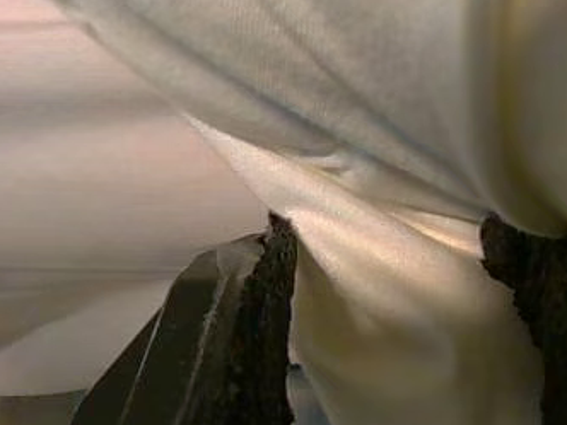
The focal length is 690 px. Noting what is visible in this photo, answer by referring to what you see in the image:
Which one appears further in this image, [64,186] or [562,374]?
[64,186]

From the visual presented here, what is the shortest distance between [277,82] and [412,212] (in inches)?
1.31

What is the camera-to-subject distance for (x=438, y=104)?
61 mm

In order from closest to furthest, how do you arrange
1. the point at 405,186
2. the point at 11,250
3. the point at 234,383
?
the point at 234,383, the point at 405,186, the point at 11,250

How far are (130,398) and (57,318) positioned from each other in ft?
0.291

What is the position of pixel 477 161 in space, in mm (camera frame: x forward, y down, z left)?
(67, -5, -19)

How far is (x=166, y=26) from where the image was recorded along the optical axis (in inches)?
2.97

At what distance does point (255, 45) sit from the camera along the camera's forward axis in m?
0.069

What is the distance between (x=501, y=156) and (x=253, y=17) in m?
0.027

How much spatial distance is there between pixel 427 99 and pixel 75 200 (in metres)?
0.071

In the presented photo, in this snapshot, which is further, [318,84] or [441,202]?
[441,202]

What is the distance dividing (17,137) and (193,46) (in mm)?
47

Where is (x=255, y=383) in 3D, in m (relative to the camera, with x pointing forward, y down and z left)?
(0.077, 0.019, 0.003)

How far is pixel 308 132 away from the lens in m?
0.088

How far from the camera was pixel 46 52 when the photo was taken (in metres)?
0.102

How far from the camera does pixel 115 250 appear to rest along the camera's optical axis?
11.9cm

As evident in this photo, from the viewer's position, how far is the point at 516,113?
0.060 meters

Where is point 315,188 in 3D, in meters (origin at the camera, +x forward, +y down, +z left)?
(0.097, -0.003, -0.004)

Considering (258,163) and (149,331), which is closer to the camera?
(149,331)

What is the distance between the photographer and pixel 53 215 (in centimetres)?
11.7

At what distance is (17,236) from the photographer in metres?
0.121

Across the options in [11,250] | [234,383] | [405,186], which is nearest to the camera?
[234,383]
